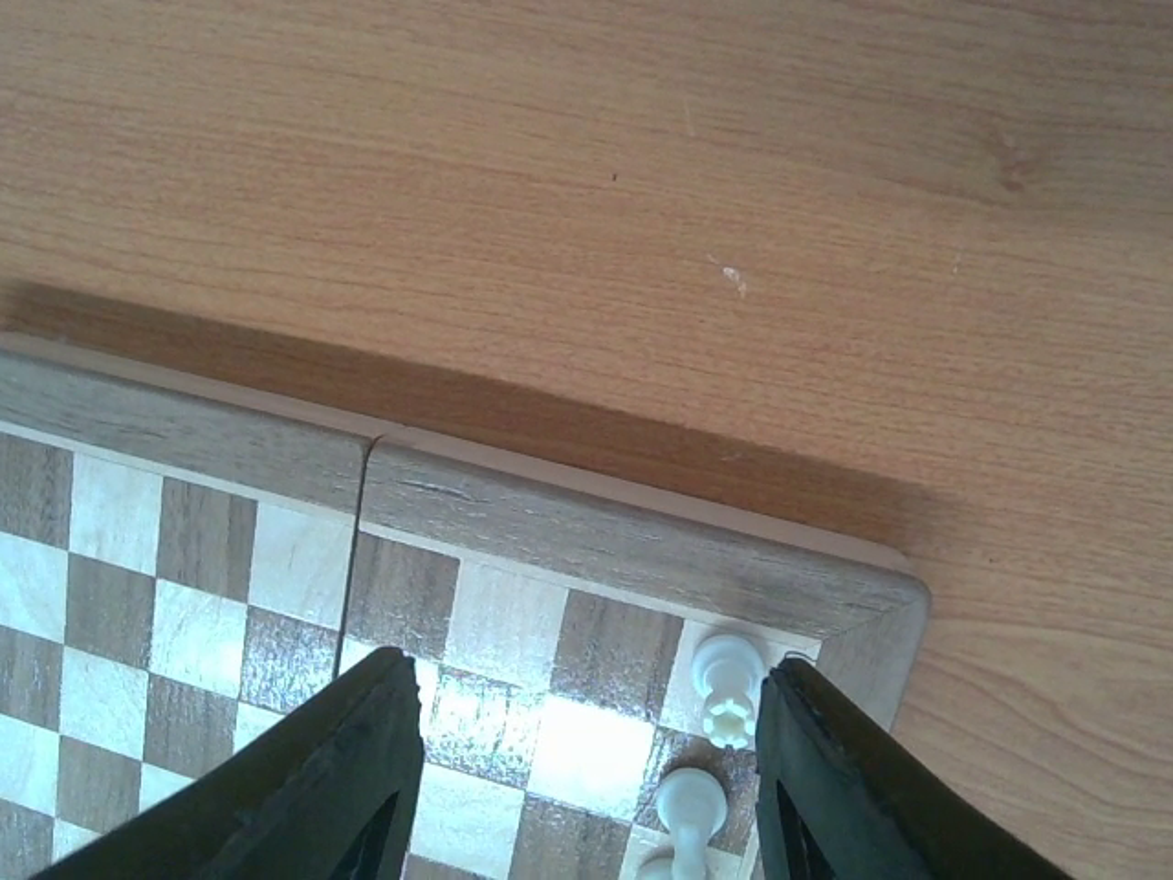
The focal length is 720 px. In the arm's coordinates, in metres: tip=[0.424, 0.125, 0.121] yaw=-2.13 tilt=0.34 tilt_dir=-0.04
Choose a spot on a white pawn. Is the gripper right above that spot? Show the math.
White pawn: pixel (726, 660)
Spot straight below the gripper: (655, 527)
Gap right in the image: about 0.018 m
Gap up in the image: about -0.030 m
Image right, in the arm's axes = (cos(yaw), sin(yaw)) = (cos(-2.13), sin(-2.13)) = (-0.531, -0.848)
Image up, in the arm's axes = (-sin(yaw), cos(yaw)) = (0.848, -0.531)
Move = gap right * image right + gap up * image up = 0.018 * (-0.531, -0.848) + (-0.030) * (0.848, -0.531) = (-0.035, 0.001) m
Target = tip + move = (0.424, 0.125) + (-0.035, 0.001) = (0.389, 0.126) m
Distance to move = sqrt((-0.035)^2 + 0.001^2) = 0.035 m
Lined up (within 0.02 m)? 0.035 >= 0.02, so no
